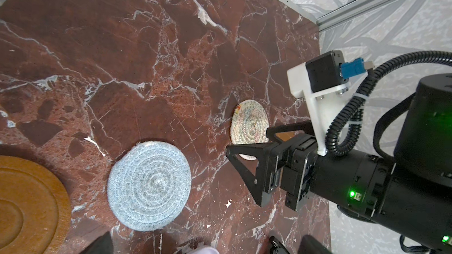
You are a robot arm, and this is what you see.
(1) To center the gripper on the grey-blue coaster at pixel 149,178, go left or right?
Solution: left
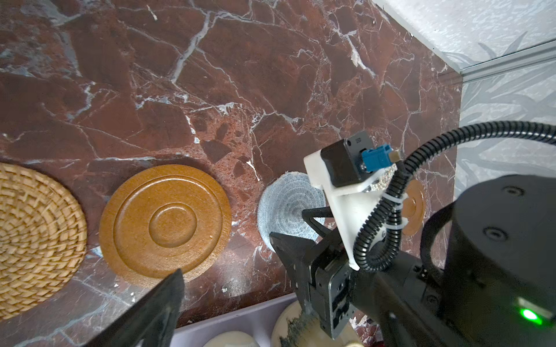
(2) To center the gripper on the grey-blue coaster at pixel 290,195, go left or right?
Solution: right
